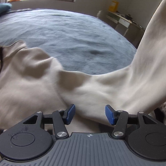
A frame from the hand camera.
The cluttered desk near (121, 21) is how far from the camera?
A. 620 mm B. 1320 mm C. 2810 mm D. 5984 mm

B

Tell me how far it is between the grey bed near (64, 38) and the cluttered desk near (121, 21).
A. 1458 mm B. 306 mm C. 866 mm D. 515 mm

A

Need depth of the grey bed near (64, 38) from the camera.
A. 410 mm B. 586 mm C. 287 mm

A

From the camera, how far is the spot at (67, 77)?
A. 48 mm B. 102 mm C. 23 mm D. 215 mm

D

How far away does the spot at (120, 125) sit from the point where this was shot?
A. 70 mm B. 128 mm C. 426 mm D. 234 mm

A

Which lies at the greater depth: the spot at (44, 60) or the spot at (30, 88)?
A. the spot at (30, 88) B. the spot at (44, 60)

B

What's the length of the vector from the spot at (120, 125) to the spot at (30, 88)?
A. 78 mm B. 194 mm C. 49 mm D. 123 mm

B

